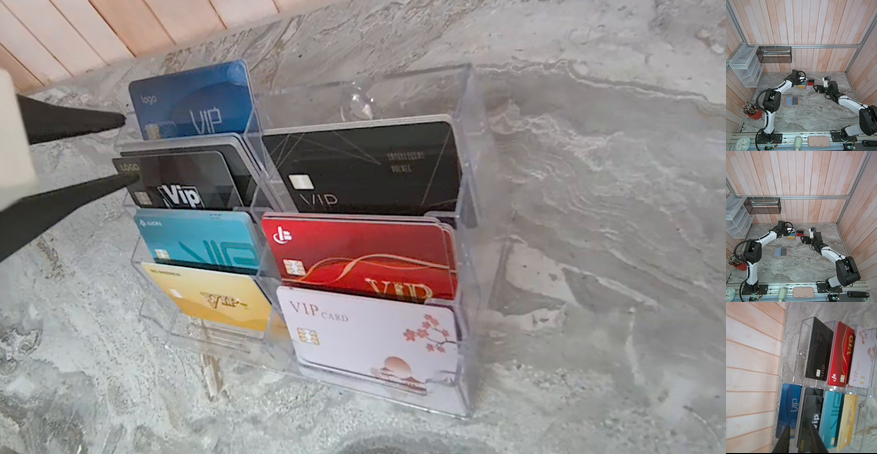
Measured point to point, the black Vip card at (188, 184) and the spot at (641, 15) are 251 millimeters apart.
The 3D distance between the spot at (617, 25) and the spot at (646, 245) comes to 125 millimeters.
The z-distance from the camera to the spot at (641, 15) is 318 millimeters.
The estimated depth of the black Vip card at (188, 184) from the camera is 268 millimeters.
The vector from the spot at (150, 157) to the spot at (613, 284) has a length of 228 millimeters.
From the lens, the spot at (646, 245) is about 257 millimeters away.
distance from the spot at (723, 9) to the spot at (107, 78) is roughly 513 millimeters
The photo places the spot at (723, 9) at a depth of 302 millimeters.
